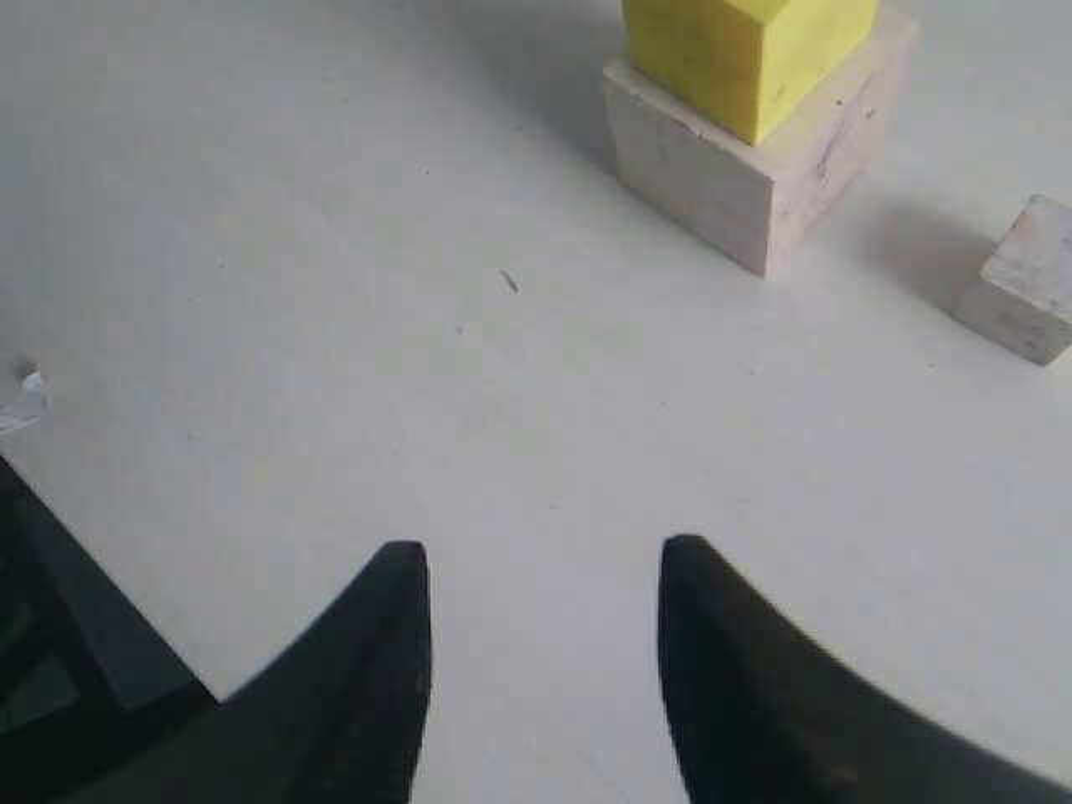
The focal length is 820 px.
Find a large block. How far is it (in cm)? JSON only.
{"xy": [749, 200], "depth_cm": 30.5}
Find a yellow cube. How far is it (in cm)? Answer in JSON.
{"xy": [742, 59], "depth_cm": 25.3}
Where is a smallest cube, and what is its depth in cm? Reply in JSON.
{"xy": [1017, 302], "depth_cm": 29.2}
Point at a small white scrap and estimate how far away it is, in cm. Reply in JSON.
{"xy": [27, 402], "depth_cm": 42.0}
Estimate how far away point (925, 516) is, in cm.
30.8
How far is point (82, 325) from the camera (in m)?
0.43
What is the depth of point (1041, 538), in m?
0.30
